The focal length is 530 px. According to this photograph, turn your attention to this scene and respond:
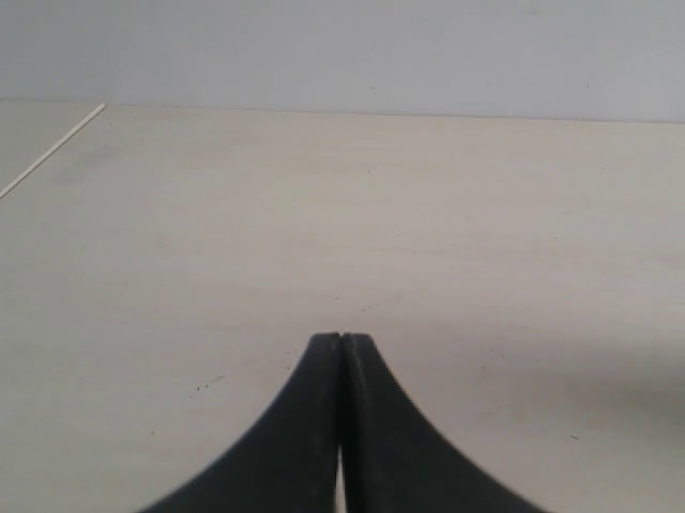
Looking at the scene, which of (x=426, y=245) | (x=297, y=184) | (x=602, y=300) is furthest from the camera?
(x=297, y=184)

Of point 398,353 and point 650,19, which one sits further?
point 650,19

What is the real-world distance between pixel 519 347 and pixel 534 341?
1.3 cm

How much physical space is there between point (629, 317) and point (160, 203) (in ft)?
1.32

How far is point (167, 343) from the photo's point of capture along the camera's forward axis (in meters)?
0.36

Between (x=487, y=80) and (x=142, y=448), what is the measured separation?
0.53m

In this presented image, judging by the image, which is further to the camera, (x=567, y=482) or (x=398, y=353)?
(x=398, y=353)

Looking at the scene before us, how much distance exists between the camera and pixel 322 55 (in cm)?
62.2

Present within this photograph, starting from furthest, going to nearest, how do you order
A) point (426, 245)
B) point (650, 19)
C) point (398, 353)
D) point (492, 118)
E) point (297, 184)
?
point (492, 118) > point (650, 19) > point (297, 184) > point (426, 245) > point (398, 353)

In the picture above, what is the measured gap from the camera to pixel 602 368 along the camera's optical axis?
340 mm

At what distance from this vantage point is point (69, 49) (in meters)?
0.65

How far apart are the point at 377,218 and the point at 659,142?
360mm

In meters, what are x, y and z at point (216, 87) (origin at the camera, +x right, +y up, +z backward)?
(-0.155, 0.182, -0.660)

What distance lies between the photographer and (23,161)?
22.07 inches

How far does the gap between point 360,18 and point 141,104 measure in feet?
0.99

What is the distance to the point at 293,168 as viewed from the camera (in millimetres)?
553

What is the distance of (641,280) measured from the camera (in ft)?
1.34

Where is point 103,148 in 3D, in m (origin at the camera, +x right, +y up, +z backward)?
(-0.264, 0.094, -0.590)

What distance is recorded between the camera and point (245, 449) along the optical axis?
72mm

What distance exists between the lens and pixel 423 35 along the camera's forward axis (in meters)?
0.60

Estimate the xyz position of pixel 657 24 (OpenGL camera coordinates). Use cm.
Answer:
(33.8, 22.3, -56.7)

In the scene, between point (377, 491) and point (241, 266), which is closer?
point (377, 491)

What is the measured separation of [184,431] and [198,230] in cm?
20.0
